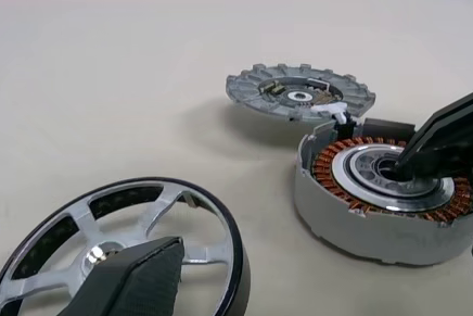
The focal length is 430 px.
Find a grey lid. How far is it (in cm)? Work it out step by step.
Position in the image: (280, 90)
Endpoints: (226, 85), (375, 99)
Size in the image = sqrt((375 - 226)^2 + (99 - 85)^2) = 150 px
Real size: about 8.9 cm
Depth = focal length * real size / size in the image = 430 * 8.9 / 150 = 25.5 cm
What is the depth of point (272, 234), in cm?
19.3
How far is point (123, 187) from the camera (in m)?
0.17
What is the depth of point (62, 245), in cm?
16.4
